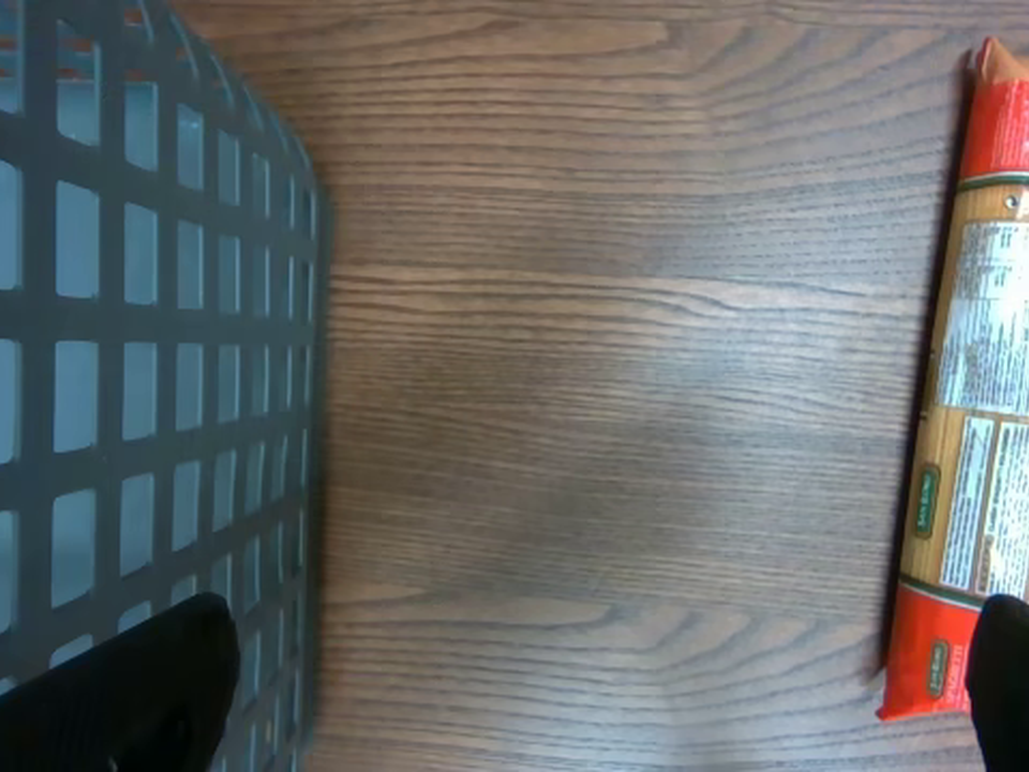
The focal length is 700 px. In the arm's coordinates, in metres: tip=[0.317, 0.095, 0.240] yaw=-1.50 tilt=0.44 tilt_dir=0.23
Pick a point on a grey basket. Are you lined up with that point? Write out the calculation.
Grey basket: pixel (118, 221)
Spot straight below the gripper: (627, 447)
Offset right in the picture ≈ -0.139 m
Offset up in the picture ≈ 0.077 m
Picture right, in the arm's axes = (cos(yaw), sin(yaw)) = (cos(-1.50), sin(-1.50)) = (0.071, -0.997)
Picture up, in the arm's axes = (-sin(yaw), cos(yaw)) = (0.997, 0.071)
Move = offset right × picture right + offset up × picture up = -0.139 × (0.071, -0.997) + 0.077 × (0.997, 0.071) = (0.067, 0.144) m
New position = tip + move = (0.317, 0.095) + (0.067, 0.144) = (0.384, 0.239) m
Distance to move = √(0.067² + 0.144²) = 0.159 m
Lined up (within 0.02 m)? 0.159 ≥ 0.02, so no
